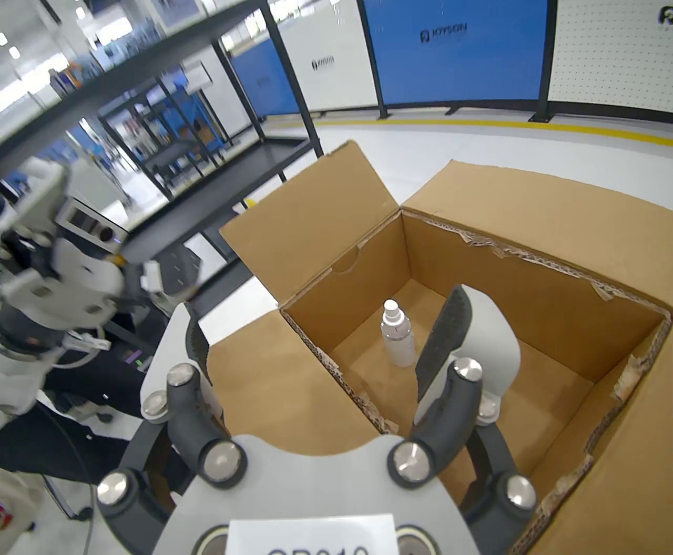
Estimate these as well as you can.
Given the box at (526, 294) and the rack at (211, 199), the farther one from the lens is the rack.
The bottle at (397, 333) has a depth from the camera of 1.0 feet.
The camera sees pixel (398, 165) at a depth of 6.2 feet.
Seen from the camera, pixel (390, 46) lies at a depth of 6.9 feet.
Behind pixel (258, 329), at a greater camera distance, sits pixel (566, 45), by 3.4 feet.
